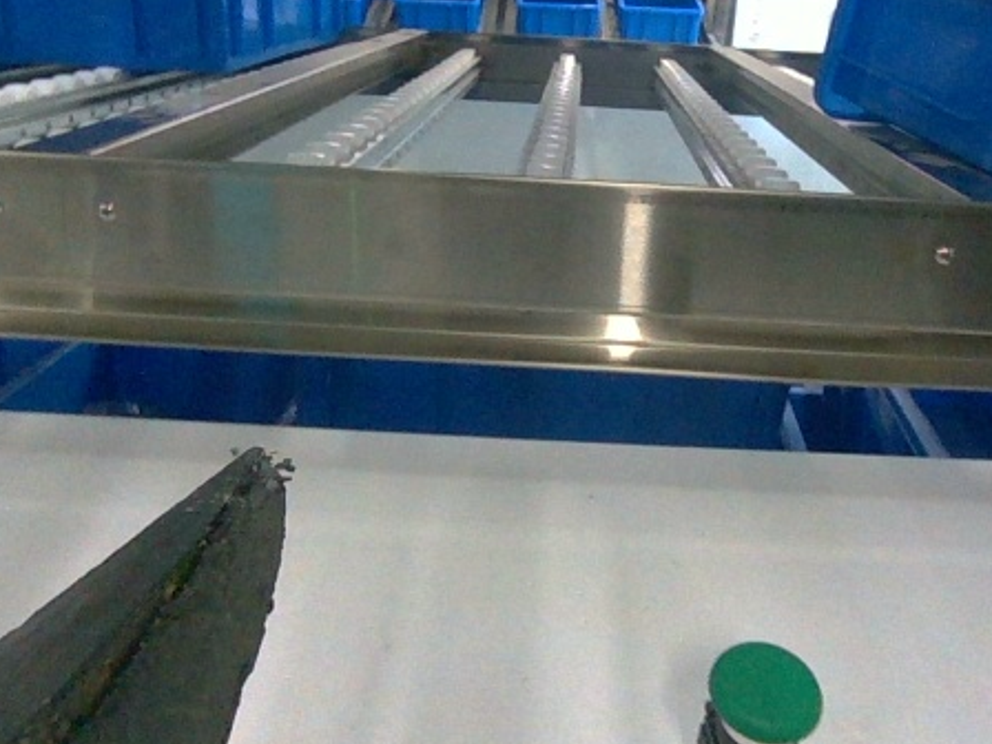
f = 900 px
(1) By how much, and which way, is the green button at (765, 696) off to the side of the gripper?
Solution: 55mm right to line up with the green button at (765, 696).
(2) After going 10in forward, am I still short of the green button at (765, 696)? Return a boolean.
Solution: False
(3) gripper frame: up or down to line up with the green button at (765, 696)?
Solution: In the gripper frame, pointing straight at the green button at (765, 696) requires the gripper to move down.
